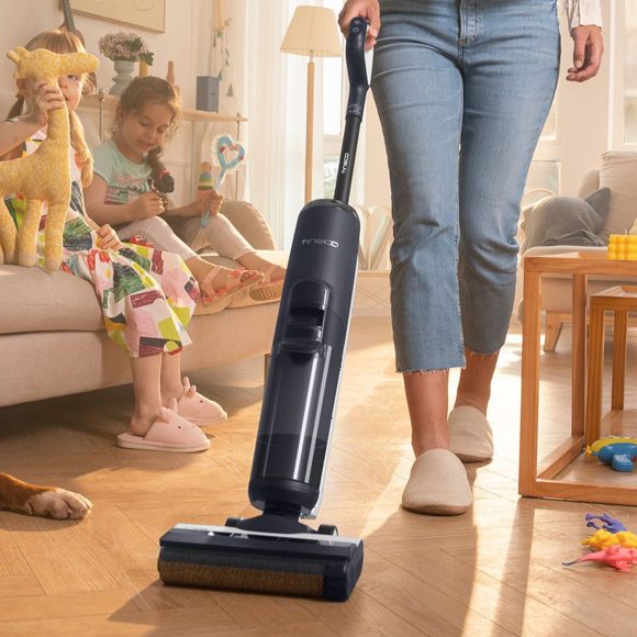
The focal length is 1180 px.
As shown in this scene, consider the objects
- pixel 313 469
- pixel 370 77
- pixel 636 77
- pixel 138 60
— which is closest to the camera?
pixel 313 469

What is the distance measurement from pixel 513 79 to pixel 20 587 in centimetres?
113

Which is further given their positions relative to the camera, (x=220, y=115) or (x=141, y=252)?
(x=220, y=115)

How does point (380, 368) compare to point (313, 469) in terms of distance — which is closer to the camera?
point (313, 469)

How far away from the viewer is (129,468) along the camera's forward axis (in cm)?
221

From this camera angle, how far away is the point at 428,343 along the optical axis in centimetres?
190

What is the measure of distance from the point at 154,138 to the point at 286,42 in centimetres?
257

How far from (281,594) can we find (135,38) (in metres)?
3.74

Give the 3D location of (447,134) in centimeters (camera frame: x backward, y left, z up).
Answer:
(-193, -21, 30)

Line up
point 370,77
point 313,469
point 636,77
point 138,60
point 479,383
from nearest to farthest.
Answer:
point 313,469 → point 370,77 → point 479,383 → point 138,60 → point 636,77

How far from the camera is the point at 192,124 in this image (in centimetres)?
556

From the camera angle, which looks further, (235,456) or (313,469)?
(235,456)

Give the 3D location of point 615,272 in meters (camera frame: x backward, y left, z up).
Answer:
(-1.96, -0.49, 0.08)

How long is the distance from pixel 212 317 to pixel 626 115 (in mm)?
3851

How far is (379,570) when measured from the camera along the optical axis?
5.09 feet

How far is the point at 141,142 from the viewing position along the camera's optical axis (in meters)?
2.98

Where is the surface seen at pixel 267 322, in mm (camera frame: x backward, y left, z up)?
(-3143, 136, -10)

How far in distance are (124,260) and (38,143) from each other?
11.9 inches

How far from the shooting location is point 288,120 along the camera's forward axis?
5.79 m

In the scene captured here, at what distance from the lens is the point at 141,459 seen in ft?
7.56

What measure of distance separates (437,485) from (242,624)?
62 cm

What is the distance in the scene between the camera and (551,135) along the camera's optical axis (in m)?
6.07

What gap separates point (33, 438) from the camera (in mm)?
2480
